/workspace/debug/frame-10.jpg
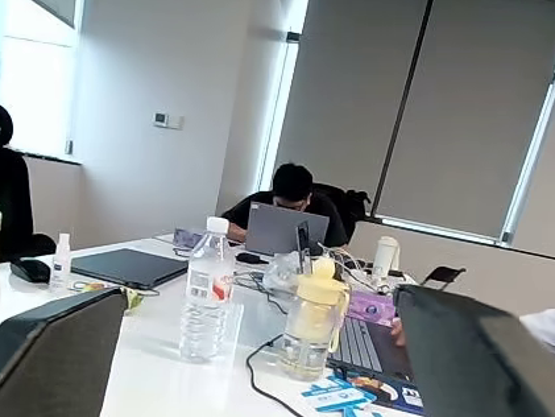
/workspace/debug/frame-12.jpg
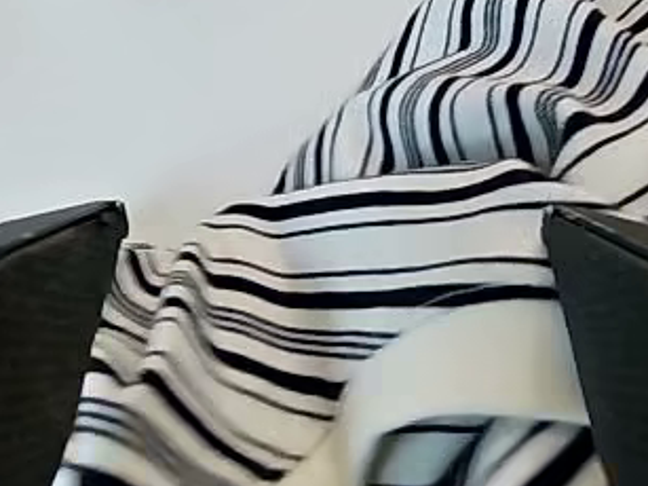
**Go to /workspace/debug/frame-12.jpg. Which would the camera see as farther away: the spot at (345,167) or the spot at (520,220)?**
The spot at (345,167), I'd say.

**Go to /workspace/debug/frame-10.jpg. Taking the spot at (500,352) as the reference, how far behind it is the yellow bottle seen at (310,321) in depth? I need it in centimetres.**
Approximately 50.6cm.

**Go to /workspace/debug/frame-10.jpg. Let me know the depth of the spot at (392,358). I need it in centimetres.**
Roughly 75.2cm from the viewpoint.

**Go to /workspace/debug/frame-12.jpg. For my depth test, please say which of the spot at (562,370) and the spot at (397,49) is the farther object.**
the spot at (397,49)

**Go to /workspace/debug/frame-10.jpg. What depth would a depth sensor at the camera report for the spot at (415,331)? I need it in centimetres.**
Roughly 8.9cm.

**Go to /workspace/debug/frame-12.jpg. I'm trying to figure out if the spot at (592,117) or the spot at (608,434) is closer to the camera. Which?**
Pretty sure it's the spot at (608,434).

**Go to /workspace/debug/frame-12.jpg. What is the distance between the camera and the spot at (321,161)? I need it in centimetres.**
The camera is 14.3cm from the spot at (321,161).

